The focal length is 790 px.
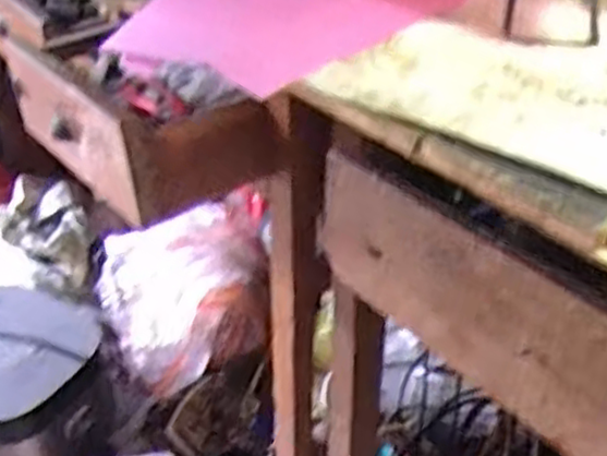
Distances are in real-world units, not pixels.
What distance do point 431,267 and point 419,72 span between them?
152mm

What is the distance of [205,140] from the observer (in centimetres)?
79.5

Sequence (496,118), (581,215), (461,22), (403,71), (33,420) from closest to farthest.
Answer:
(581,215) → (496,118) → (403,71) → (461,22) → (33,420)

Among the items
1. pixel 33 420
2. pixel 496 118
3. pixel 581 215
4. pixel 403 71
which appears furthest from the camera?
pixel 33 420

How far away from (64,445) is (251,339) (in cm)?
35.1

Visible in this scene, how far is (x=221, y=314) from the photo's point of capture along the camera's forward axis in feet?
4.229

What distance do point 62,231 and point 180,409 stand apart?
1.295 feet

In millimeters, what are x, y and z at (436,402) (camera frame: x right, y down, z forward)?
(164, 215, 982)

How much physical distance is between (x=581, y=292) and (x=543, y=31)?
0.267 m

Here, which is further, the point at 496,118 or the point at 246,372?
the point at 246,372

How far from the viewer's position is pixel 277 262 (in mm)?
912

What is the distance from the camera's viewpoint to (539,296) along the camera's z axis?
1.752ft

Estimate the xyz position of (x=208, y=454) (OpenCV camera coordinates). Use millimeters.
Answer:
(-148, 353, 1224)

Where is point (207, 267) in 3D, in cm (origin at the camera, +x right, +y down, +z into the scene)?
(-15.9, 6.6, 129.7)

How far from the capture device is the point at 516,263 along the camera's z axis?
54.4cm

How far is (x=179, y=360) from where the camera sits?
4.107 ft

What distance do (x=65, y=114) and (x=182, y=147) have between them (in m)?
0.150

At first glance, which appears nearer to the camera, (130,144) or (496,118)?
(496,118)

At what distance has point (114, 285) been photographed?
4.237 feet

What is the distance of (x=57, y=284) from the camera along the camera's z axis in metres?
1.391

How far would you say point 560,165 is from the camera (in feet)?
1.625

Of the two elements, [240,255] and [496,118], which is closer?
[496,118]

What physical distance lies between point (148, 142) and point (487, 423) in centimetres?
51.5
